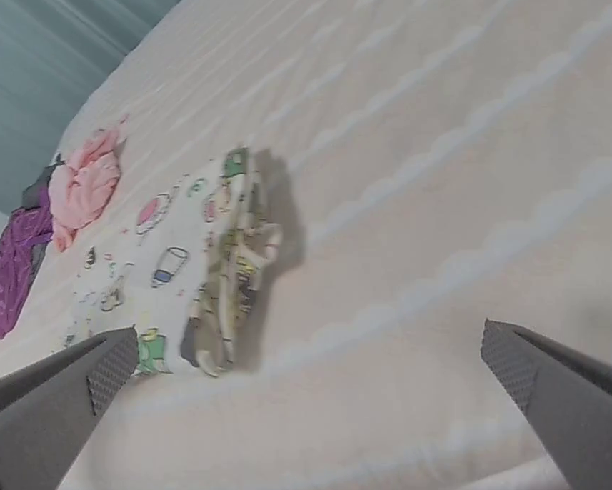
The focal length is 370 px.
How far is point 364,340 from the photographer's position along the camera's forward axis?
8.10 inches

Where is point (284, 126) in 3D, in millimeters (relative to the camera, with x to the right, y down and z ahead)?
(-21, -112, 341)

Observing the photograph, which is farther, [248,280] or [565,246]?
[248,280]

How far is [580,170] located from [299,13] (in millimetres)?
406

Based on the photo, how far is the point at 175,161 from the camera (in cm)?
47.0

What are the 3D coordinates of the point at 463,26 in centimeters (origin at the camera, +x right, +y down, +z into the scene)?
(12.6, -16.5, 24.1)

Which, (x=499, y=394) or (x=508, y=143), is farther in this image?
(x=508, y=143)

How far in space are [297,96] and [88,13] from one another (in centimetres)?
166.1

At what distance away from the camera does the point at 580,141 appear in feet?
0.54

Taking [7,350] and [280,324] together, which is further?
[7,350]

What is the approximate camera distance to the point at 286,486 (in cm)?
22.1

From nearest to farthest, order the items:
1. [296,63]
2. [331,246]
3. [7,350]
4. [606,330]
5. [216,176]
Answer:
[606,330]
[331,246]
[216,176]
[296,63]
[7,350]

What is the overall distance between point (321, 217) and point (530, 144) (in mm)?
145

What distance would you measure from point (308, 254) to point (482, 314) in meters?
0.12

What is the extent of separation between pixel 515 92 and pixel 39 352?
2.332ft

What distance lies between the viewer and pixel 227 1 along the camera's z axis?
27.01 inches

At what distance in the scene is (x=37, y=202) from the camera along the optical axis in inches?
30.04

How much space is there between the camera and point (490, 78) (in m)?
0.21

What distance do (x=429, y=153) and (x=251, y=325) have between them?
0.17 metres

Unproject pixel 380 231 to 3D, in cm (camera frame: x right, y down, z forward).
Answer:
(4.6, -0.8, 22.8)

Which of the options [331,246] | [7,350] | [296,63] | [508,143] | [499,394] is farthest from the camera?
[7,350]

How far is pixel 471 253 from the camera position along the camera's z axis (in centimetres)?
18.7

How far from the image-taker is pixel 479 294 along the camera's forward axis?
17.6cm
